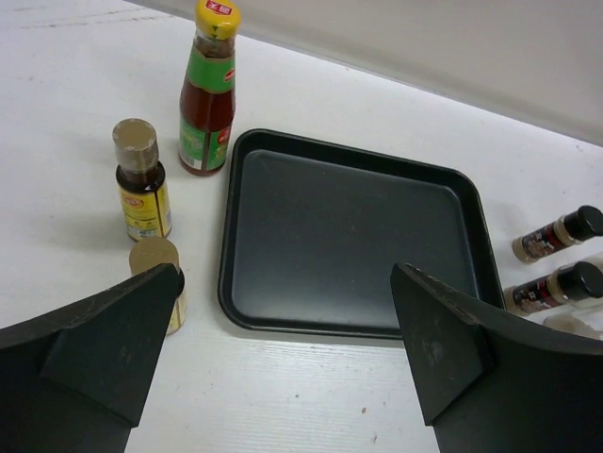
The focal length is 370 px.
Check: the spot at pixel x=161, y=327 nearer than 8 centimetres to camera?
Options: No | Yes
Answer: No
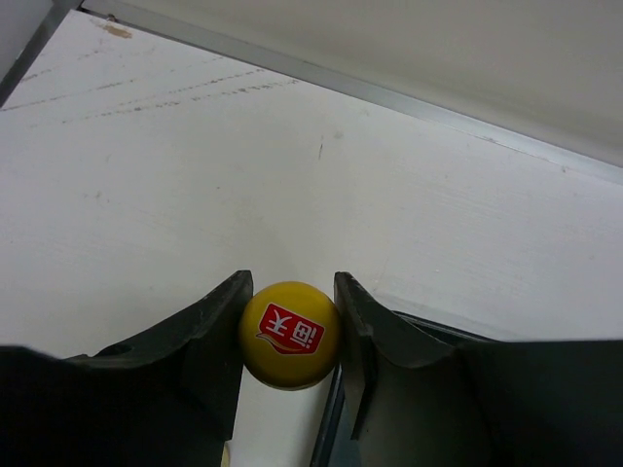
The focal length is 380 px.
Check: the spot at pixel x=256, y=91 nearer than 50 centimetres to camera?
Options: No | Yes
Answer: Yes
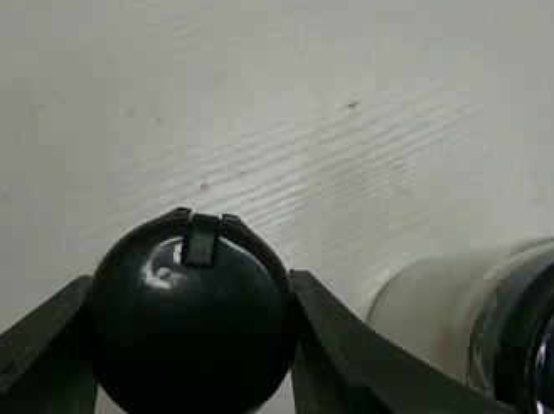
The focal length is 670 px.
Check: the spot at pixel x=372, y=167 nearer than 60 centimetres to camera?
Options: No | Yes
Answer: Yes
